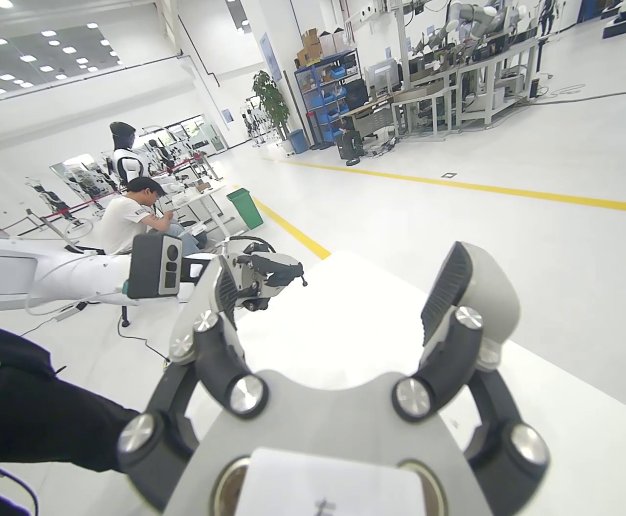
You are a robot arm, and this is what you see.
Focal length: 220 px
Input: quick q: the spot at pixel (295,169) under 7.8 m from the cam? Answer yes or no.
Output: Yes.
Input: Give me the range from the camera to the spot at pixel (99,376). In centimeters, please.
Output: 165.3 cm.
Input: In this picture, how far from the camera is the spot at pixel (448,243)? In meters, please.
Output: 1.595 m.
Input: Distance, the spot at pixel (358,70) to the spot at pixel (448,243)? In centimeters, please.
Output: 547.4 cm.
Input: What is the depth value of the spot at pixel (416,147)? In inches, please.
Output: 134.3 in.
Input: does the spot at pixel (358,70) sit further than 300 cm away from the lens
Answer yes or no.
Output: Yes.
